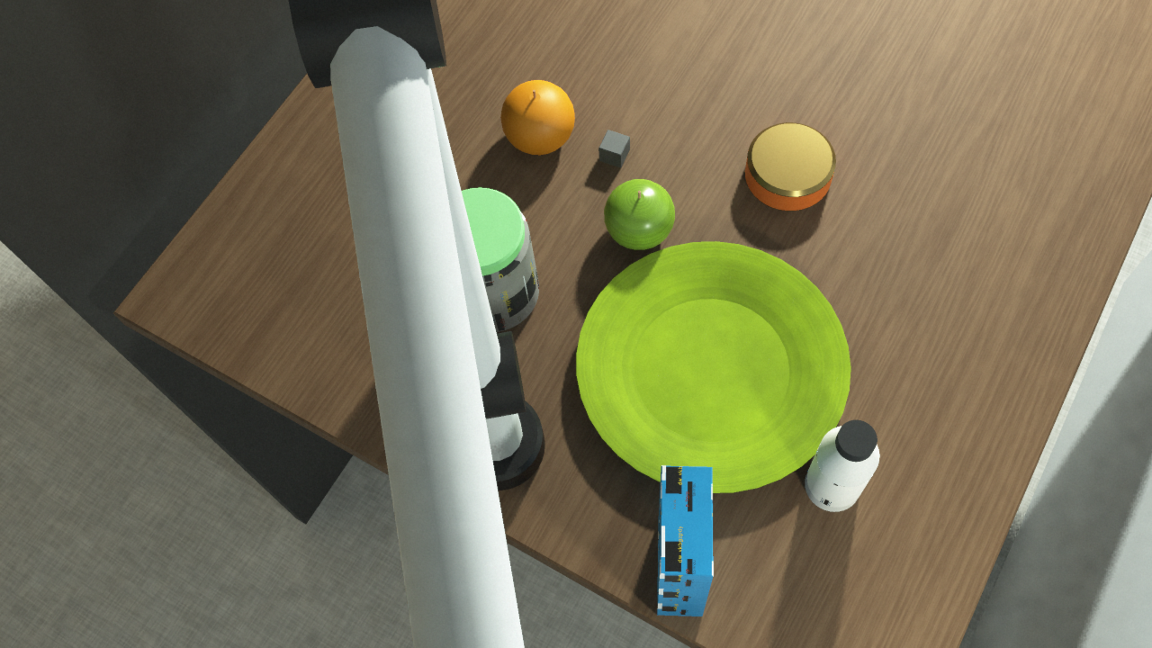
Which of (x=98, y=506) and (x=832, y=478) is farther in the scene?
(x=98, y=506)

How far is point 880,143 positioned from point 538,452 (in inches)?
18.54

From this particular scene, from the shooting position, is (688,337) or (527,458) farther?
(688,337)

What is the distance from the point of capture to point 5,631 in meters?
1.816

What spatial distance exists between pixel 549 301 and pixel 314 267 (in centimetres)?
23.5

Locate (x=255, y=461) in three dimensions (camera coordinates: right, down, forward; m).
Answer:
(-0.459, 0.196, 1.598)

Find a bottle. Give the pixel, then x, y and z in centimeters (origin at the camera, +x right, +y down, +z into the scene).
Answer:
(842, 466), at (21.0, 11.2, 87.8)

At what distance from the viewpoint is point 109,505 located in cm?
189.7

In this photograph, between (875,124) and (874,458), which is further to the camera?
(875,124)

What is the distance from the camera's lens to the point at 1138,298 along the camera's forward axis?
1.765 m

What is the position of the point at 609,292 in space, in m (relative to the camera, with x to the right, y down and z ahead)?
(0.032, -0.029, 1.043)

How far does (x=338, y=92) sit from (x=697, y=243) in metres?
0.559

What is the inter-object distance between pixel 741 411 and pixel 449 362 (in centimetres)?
53.6

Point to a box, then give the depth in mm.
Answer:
(685, 540), 804 mm

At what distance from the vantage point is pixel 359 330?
106.3 cm

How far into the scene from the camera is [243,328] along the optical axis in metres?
1.071

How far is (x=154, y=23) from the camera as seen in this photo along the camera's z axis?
102.8 centimetres

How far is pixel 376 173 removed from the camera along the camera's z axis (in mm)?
531

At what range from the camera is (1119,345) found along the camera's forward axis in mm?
1736
